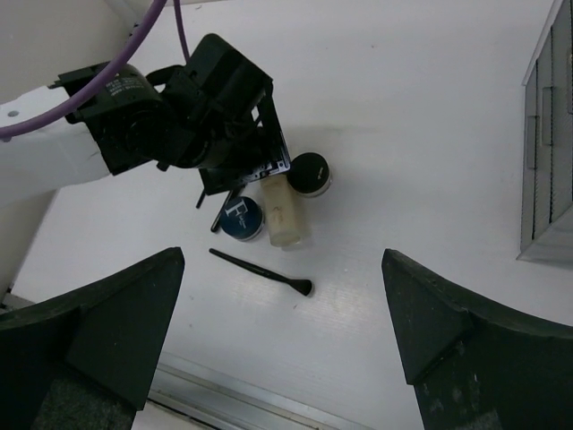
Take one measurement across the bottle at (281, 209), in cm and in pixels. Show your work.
Actual size ≈ 4.1 cm
Edge pixels: (265, 213), (294, 207)
Size in pixels = √((294 − 265)² + (213 − 207)²) = 30 px
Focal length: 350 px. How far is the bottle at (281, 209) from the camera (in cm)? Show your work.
Depth = focal length × actual size / size in pixels = 350 × 4.1 / 30 = 47.8 cm
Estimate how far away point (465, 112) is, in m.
0.493
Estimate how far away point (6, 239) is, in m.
0.682
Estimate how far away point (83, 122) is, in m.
0.242
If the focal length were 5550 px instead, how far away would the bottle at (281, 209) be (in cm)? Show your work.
Depth = focal length × actual size / size in pixels = 5550 × 4.1 / 30 = 758.5 cm
